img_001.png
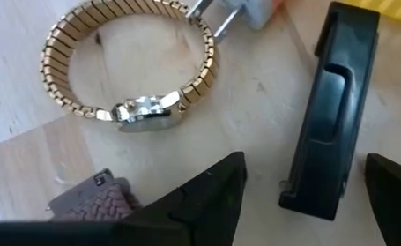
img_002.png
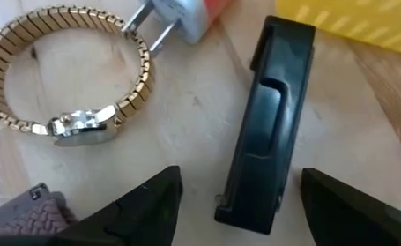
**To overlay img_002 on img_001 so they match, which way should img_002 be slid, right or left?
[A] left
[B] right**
B

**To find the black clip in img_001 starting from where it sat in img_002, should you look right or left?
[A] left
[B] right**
B

